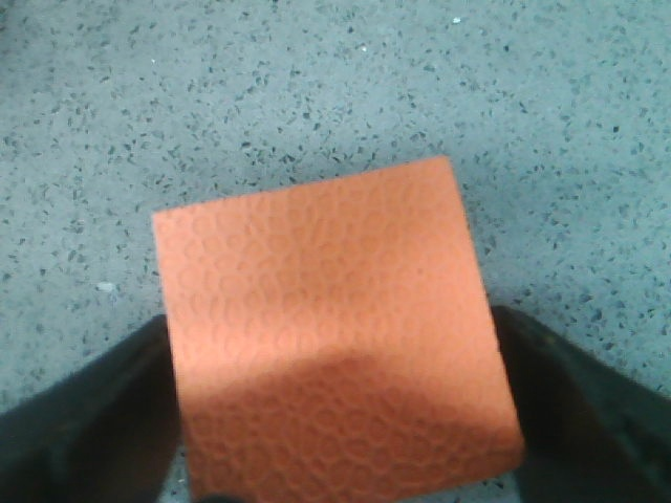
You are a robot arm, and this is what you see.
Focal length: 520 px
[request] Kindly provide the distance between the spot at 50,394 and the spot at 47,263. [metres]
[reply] 0.078 m
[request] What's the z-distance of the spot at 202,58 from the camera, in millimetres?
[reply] 164 mm
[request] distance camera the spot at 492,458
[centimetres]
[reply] 7.9 cm
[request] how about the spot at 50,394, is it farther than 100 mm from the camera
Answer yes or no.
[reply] no
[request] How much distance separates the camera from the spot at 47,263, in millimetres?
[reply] 146 mm
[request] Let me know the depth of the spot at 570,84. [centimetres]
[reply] 16.6 cm
